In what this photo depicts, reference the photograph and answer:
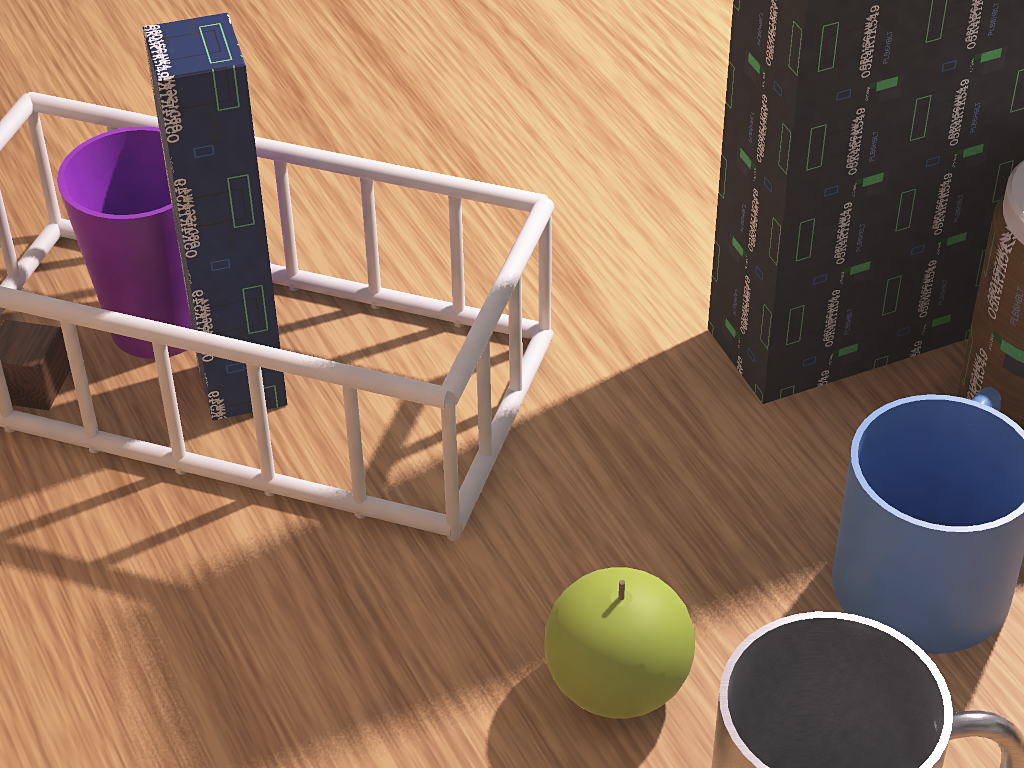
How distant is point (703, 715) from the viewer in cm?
87.5

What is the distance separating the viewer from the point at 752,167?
3.092ft

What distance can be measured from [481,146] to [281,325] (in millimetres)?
183

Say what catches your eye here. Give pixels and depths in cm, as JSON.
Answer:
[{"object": "mug", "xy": [940, 485], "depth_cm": 93.5}, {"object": "cube", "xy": [33, 362], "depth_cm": 99.5}]

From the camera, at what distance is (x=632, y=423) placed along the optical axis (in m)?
1.003

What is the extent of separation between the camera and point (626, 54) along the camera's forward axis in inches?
48.41

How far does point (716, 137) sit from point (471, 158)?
0.143 meters

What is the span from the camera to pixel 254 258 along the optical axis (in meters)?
0.944

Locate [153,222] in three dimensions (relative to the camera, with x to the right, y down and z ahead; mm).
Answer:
(-172, -77, 967)

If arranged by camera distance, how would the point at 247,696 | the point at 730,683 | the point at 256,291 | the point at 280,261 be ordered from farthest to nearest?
the point at 280,261 > the point at 256,291 > the point at 247,696 > the point at 730,683

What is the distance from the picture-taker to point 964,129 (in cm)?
93.7

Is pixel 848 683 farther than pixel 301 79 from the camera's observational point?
No

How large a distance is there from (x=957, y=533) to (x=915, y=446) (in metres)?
0.083

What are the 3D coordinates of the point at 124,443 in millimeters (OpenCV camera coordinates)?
(-188, 29, 981)

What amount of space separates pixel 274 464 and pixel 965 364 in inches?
13.43

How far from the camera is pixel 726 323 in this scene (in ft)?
3.364

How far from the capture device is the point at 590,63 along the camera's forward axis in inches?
48.16

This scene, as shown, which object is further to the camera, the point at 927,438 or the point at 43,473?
the point at 43,473
